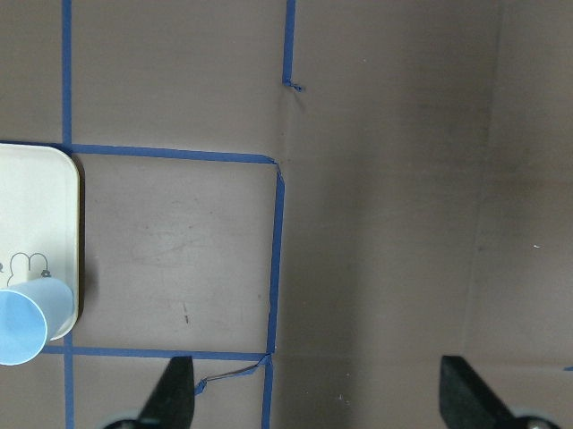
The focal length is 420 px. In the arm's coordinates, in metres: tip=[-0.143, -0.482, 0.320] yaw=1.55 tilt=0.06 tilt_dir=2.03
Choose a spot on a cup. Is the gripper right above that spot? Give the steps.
Cup: pixel (29, 328)
Where the gripper would land: (286, 241)
Offset right in the picture ≈ -0.289 m
Offset up in the picture ≈ -0.088 m
Picture right, in the arm's axes = (cos(yaw), sin(yaw)) = (cos(1.55), sin(1.55)) = (0.021, 1.000)
Picture up, in the arm's axes = (-sin(yaw), cos(yaw)) = (-1.000, 0.021)
Move = offset right * picture right + offset up * picture up = -0.289 * (0.021, 1.000) + (-0.088) * (-1.000, 0.021) = (0.082, -0.291) m
Goal = tip + move = (-0.143, -0.482) + (0.082, -0.291) = (-0.061, -0.773) m
Distance to move = sqrt(0.082^2 + (-0.291)^2) = 0.302 m
Lined up (within 0.02 m)? 0.302 >= 0.02, so no
